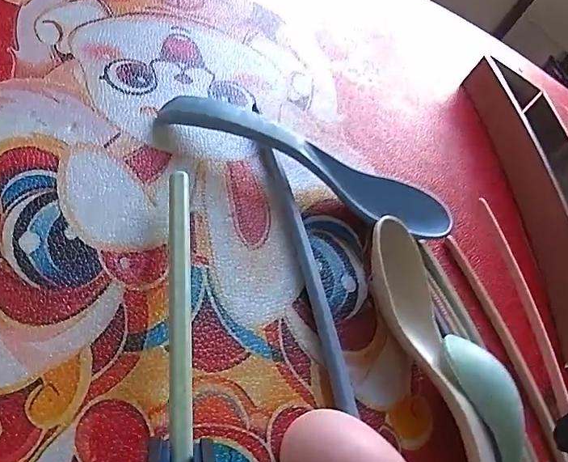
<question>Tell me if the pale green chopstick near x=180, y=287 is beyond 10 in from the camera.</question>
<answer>No.</answer>
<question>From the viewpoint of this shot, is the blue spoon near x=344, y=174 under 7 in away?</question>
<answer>No.</answer>
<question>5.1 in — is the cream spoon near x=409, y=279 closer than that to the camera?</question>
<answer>No.</answer>
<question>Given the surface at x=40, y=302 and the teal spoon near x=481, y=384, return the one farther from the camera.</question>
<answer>The teal spoon near x=481, y=384 is farther.</answer>
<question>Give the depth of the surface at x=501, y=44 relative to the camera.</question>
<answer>It's 24.2 in away.</answer>
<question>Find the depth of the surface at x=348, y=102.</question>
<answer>The depth is 12.1 in.</answer>
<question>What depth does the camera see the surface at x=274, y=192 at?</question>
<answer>9.0 in, roughly.</answer>
